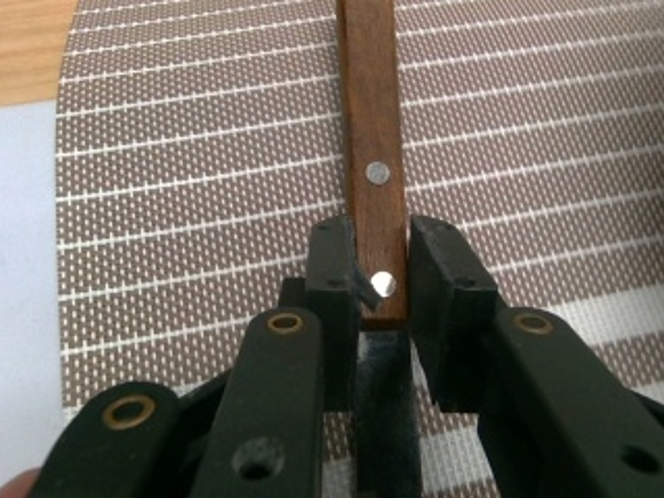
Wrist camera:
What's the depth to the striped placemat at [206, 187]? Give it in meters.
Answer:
0.12 m
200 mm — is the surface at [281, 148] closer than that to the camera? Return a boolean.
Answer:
true
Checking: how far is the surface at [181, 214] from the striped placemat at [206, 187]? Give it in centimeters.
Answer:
1 cm
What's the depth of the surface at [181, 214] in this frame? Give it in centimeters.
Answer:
12 cm
